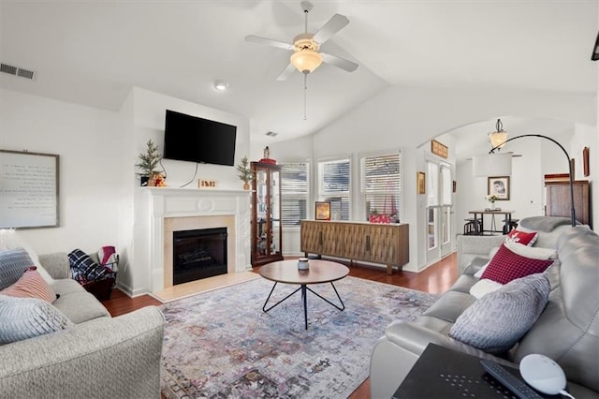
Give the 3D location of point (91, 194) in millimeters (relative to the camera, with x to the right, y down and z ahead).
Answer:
(-2734, -68, 3805)

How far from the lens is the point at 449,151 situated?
643 centimetres

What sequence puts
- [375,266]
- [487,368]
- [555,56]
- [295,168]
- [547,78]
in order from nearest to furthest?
[487,368] → [555,56] → [547,78] → [375,266] → [295,168]

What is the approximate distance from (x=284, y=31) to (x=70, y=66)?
2.33 metres

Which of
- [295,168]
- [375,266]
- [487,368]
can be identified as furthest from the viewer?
[295,168]

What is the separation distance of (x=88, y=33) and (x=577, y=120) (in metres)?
5.41

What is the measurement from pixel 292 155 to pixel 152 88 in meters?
3.00

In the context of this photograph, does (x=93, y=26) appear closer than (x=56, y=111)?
Yes

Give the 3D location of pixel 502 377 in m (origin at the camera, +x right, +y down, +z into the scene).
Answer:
(0.56, 0.50, 0.81)

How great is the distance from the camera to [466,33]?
103 inches

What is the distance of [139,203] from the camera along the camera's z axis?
3686mm

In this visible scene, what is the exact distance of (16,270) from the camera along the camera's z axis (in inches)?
78.0

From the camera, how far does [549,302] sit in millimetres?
1259

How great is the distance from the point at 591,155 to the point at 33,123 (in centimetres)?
662

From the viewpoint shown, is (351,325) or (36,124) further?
(36,124)

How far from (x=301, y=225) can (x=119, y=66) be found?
12.7ft

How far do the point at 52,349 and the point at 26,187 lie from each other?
11.1 feet

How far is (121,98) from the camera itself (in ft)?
12.3

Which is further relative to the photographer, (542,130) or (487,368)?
(542,130)

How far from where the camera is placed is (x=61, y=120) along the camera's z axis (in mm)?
3566

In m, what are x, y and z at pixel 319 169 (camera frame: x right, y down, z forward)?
(0.42, -0.62, 6.06)

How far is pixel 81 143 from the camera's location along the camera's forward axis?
3729mm

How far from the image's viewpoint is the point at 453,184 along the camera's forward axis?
273 inches
